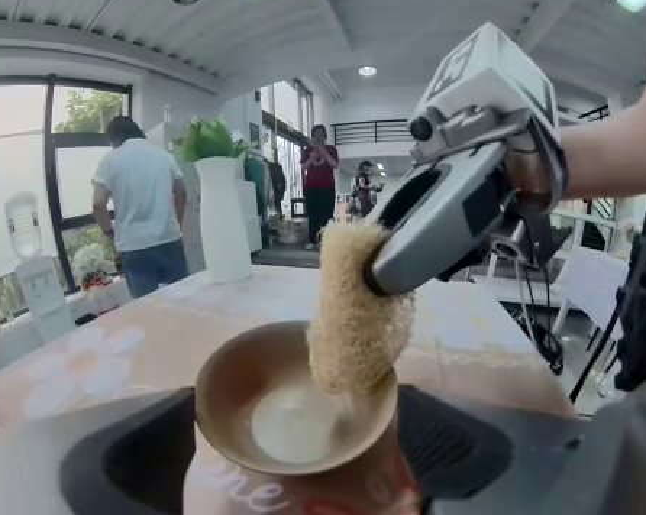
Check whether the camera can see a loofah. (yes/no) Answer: yes
